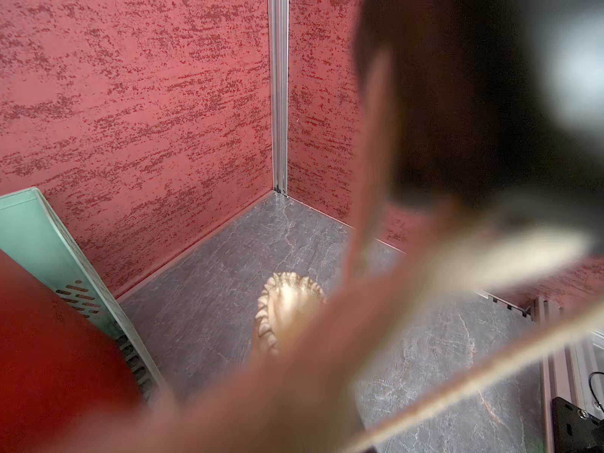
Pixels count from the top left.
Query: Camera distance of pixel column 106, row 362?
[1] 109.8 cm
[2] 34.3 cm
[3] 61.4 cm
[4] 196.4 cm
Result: 2
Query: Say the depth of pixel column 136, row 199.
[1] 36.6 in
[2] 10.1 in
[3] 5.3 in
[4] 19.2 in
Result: 4
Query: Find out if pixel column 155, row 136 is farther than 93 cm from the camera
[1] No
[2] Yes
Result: 1
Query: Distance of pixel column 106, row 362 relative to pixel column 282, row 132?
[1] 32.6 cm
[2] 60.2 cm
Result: 2
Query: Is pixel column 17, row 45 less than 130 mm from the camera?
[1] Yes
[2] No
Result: 2
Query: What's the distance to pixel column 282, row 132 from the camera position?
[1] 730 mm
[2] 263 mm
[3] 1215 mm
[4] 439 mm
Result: 1
